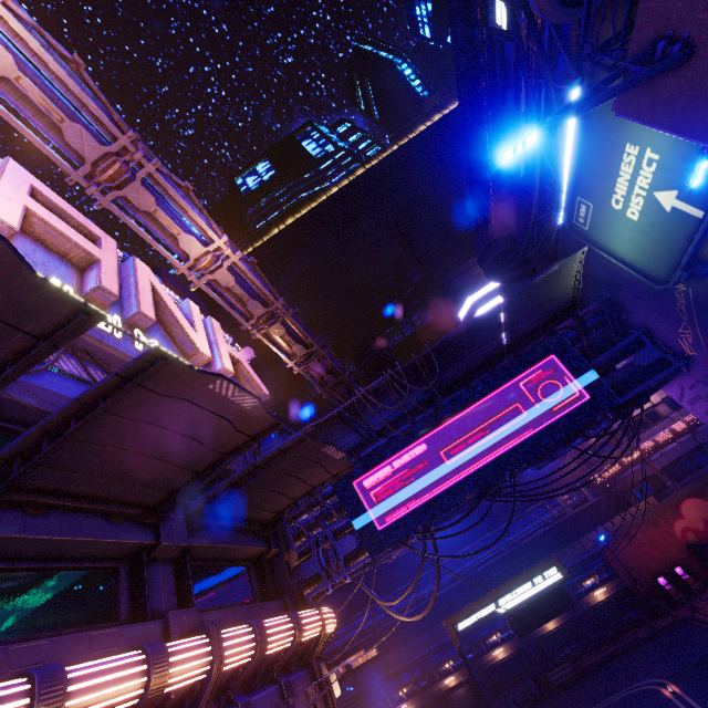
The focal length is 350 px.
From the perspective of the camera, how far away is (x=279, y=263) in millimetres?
76812

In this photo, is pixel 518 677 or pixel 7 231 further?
pixel 518 677

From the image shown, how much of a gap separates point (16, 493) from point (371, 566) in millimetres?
16155

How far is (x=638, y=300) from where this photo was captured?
56.5 feet

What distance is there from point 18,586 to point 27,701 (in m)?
2.74

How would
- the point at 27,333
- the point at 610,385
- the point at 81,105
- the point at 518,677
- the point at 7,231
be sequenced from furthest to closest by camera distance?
the point at 518,677 > the point at 610,385 > the point at 81,105 > the point at 7,231 > the point at 27,333

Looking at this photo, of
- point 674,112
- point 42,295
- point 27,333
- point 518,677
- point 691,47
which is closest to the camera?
point 42,295

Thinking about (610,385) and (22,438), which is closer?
(22,438)

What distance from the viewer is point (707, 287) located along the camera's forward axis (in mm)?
13641

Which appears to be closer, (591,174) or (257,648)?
(257,648)

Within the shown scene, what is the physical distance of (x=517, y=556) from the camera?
110ft

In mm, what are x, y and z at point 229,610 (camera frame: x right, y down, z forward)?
(-3389, 6974, 9641)

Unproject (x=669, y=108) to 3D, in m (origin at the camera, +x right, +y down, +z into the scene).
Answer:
(5.75, -4.46, 6.44)

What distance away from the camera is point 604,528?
3531 cm

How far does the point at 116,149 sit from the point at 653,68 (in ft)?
49.9

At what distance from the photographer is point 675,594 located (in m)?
27.9

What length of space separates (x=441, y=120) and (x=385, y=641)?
92282 mm

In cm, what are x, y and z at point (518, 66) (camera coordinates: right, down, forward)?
(1607, -2808, 3462)

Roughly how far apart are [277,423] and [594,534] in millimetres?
36472

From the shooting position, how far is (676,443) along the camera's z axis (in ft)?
110

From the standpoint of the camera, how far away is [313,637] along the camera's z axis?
36.6 ft

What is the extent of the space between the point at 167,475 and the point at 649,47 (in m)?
12.7

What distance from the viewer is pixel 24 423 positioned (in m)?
8.20
